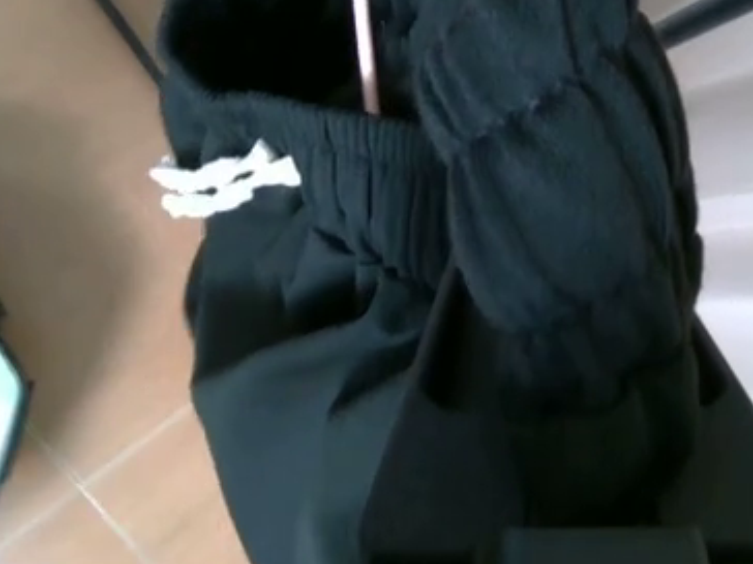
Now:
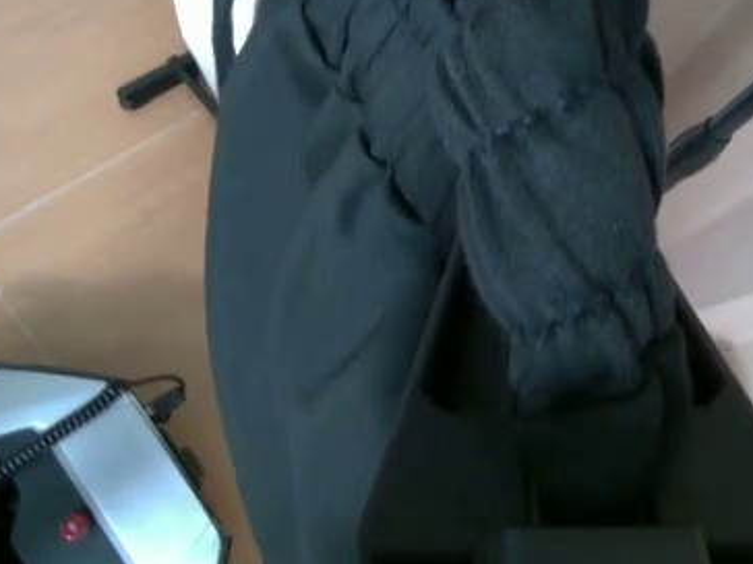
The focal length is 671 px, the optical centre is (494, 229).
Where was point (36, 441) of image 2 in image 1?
out of view
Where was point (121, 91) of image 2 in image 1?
out of view
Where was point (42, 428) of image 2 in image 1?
out of view
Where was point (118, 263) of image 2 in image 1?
out of view
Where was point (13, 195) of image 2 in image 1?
out of view
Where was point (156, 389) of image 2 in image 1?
out of view
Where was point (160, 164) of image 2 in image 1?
out of view
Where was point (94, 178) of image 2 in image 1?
out of view
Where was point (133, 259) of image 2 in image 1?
out of view
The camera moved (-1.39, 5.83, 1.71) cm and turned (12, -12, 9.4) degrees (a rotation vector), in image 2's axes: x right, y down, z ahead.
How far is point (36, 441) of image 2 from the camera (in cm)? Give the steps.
In image 1: out of view, so can't triangulate
Depth ≈ 79.2 cm
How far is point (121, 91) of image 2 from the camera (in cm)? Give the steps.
In image 1: out of view, so can't triangulate
Depth ≈ 123.5 cm
